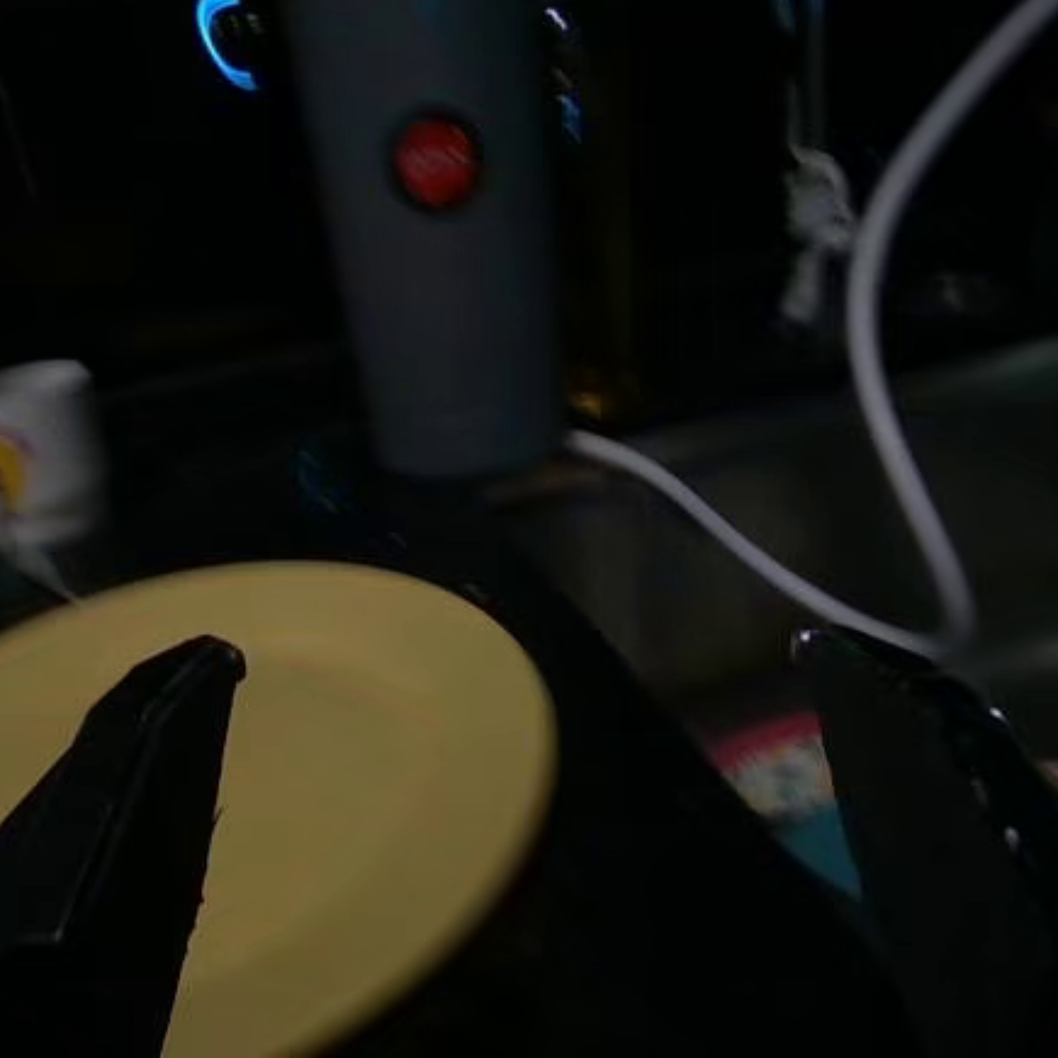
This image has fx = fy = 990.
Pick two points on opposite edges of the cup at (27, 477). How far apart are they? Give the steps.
Real size ≈ 9.9 cm
Edge pixels: (1, 370), (45, 549)
Size in the image = √((45 − 1)² + (549 − 370)²) = 184 px
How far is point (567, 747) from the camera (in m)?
0.28
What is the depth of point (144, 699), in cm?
9.1
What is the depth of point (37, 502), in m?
0.49
